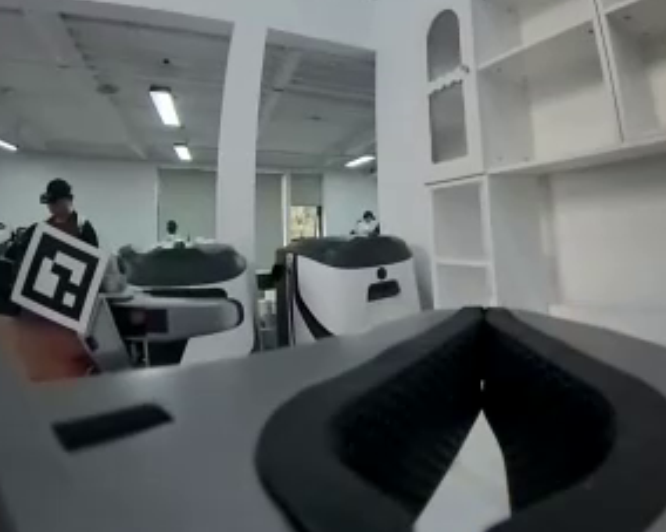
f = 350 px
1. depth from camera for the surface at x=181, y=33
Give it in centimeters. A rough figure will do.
Approx. 248 cm.
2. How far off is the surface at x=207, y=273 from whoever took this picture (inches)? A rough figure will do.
Approx. 55 in.
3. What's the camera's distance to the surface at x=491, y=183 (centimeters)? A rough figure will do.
Approx. 88 cm.
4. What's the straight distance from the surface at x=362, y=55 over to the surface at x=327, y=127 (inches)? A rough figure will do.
Approx. 97 in.
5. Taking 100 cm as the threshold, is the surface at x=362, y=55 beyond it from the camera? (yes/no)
Yes.
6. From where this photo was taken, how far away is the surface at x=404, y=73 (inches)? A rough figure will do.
Approx. 71 in.
